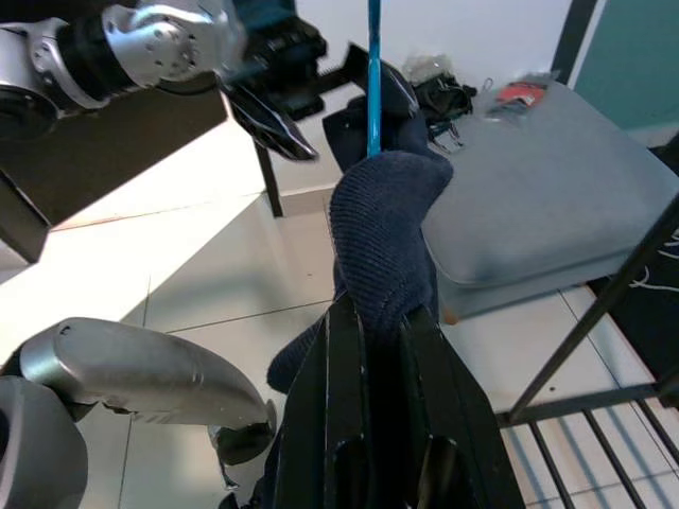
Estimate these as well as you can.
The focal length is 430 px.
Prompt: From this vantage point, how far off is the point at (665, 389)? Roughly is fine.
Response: Maybe 78 centimeters.

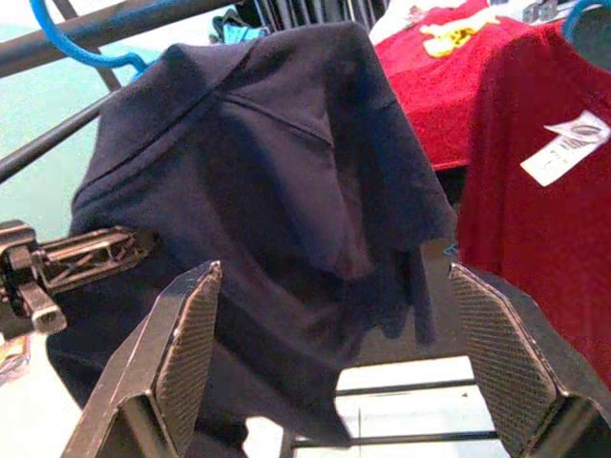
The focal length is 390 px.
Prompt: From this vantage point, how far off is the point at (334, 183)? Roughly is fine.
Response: Maybe 29 centimeters.

